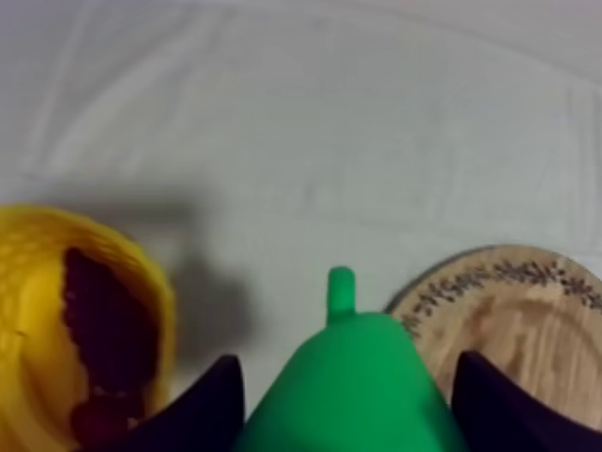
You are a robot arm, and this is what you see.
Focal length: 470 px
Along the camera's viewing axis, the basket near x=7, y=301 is 33.4 centimeters out.
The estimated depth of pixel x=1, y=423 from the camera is 30.4 centimeters.
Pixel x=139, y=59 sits 41.6 centimeters from the camera.
